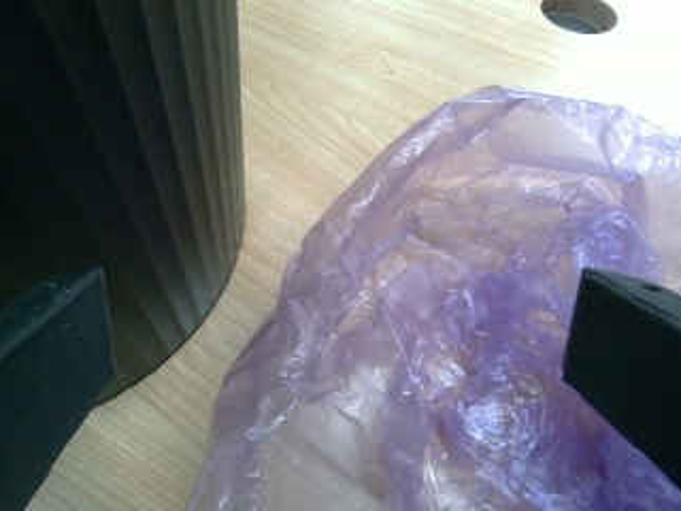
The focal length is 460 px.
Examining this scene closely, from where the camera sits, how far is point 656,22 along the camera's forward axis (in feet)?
1.08

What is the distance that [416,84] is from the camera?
281 millimetres

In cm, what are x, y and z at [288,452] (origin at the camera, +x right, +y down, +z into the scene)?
(-2.0, 7.4, 17.2)

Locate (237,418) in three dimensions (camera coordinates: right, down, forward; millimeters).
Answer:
(-27, 42, 117)

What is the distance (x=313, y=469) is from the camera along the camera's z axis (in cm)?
17.1

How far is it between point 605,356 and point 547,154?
4.42 inches

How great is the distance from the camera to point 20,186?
0.09 m

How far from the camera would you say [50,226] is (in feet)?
0.32

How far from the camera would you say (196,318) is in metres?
0.18

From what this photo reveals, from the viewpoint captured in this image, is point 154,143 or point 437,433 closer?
point 154,143

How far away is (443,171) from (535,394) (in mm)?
116

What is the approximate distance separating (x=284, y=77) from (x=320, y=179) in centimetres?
8.1

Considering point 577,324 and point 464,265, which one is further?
point 464,265

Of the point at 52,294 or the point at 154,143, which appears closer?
the point at 52,294

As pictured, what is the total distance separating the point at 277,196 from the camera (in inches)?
9.08

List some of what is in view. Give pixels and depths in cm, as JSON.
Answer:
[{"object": "crumpled translucent purple plastic bag", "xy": [486, 320], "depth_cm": 19.2}]

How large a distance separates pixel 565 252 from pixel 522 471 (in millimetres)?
77

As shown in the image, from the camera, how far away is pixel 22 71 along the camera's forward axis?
0.07 metres
